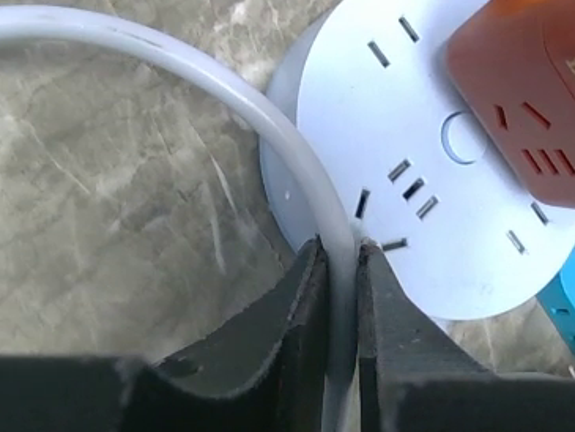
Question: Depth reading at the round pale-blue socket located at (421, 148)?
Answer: 159 mm

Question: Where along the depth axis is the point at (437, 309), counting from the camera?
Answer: 157 mm

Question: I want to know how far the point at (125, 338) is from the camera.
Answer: 161 mm

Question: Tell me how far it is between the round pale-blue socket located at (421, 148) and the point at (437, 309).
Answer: 42 mm

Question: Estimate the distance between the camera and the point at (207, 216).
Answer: 170 mm

